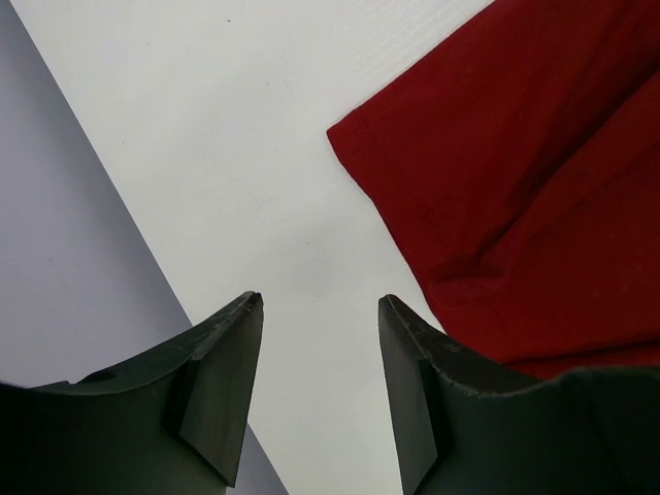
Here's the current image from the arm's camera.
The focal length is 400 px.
Q: How should I move, left or right, to get my gripper in line with the red cloth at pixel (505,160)?
A: Right for the red cloth.
Q: How much more forward travel do the fingers need to be level with the red cloth? [cm] A rough figure will do.
A: 7 centimetres more.
